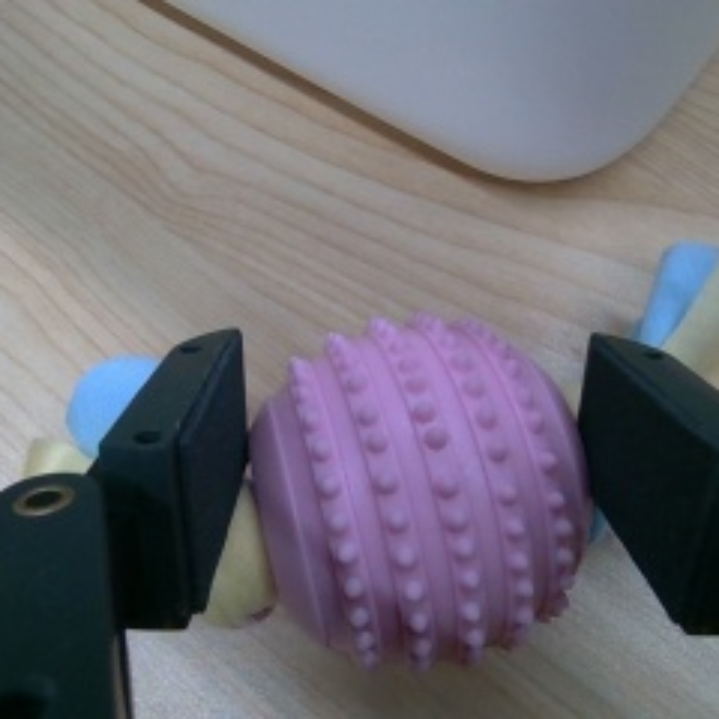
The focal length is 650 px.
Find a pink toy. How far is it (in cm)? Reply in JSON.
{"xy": [423, 492], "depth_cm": 8.4}
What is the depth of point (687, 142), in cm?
17.0
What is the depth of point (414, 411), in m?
0.09
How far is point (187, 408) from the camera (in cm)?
7.8
